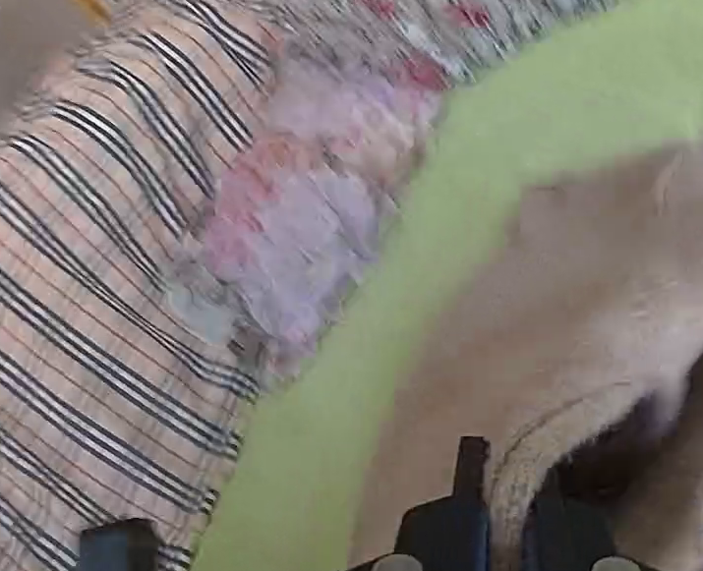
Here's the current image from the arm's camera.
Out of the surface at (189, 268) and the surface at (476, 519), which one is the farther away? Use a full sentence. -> Between the surface at (189, 268) and the surface at (476, 519), the one lying at greater depth is the surface at (189, 268).
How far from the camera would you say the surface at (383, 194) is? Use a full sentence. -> In camera coordinates, the surface at (383, 194) has a depth of 740 mm.
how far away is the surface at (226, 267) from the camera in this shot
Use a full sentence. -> From where the picture was taken, the surface at (226, 267) is about 742 mm away.
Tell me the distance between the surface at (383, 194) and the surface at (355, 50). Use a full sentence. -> In the real scene, the surface at (383, 194) and the surface at (355, 50) are separated by 206 mm, point to point.
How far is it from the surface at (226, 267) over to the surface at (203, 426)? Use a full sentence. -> The distance from the surface at (226, 267) to the surface at (203, 426) is 192 mm.
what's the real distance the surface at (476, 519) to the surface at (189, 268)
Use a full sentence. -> In the real scene, the surface at (476, 519) and the surface at (189, 268) are separated by 722 mm, point to point.
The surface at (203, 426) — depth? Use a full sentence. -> Looking through the camera, the surface at (203, 426) is about 689 mm away.
